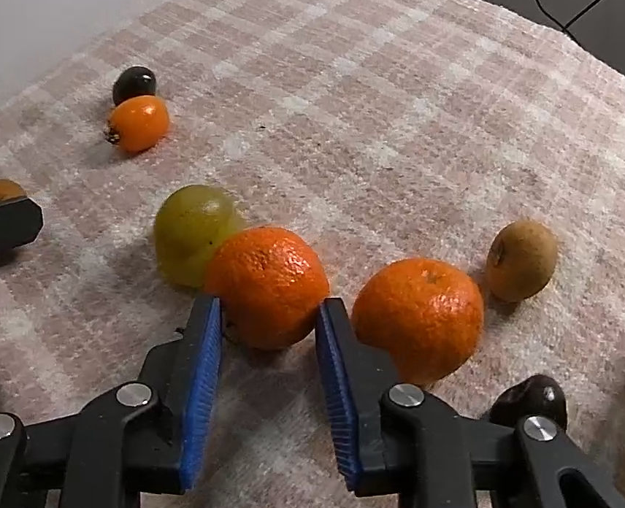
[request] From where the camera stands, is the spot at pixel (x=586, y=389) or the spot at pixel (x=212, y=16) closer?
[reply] The spot at pixel (x=586, y=389).
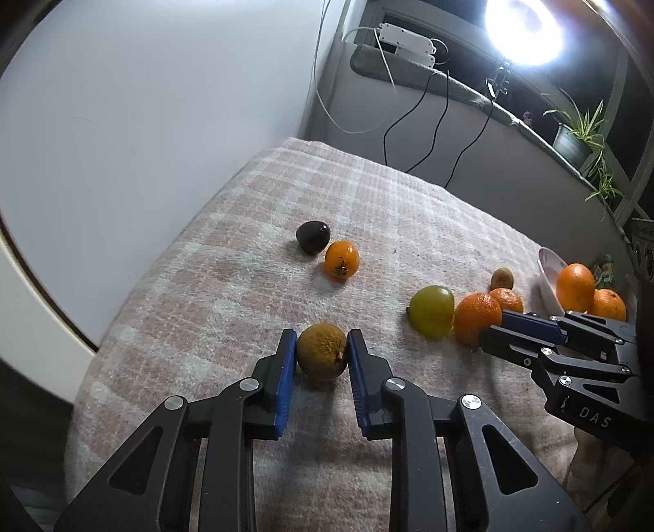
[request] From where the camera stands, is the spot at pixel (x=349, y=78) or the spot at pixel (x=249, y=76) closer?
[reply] The spot at pixel (x=249, y=76).
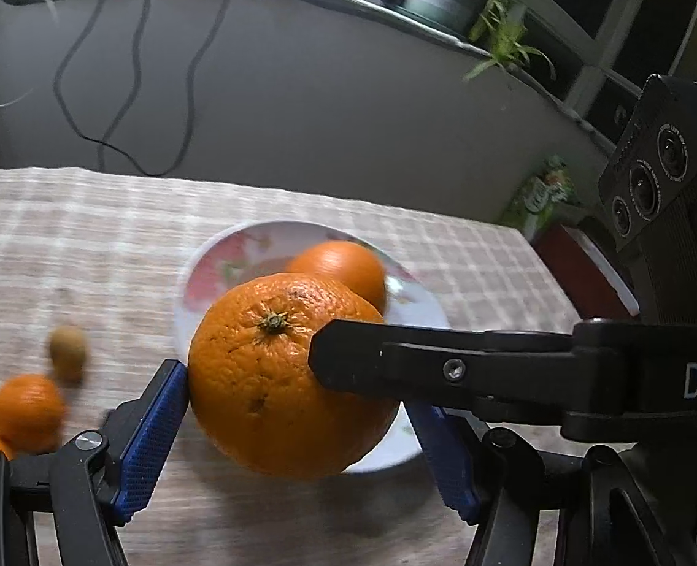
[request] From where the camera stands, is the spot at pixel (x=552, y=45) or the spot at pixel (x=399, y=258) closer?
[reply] The spot at pixel (x=399, y=258).
